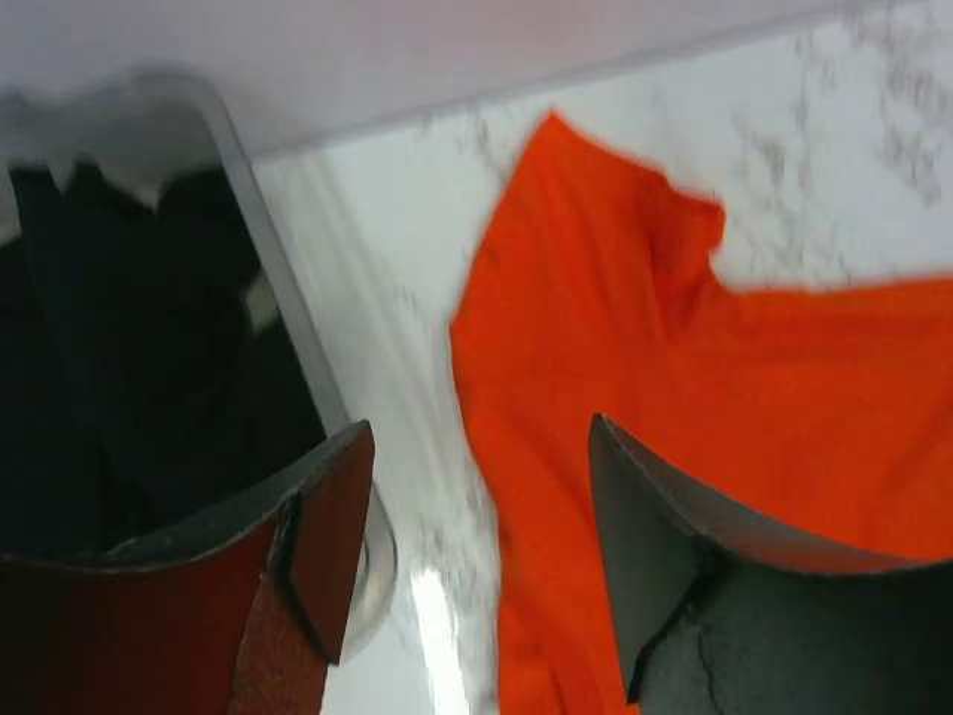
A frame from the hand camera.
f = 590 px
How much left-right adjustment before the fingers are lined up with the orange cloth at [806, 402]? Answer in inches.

The sideways correction needed to align the end effector with the orange cloth at [806, 402] is 7.2 in right.

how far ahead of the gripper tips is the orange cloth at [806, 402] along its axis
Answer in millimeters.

To be level with the orange cloth at [806, 402], the gripper must still advance 109 mm.

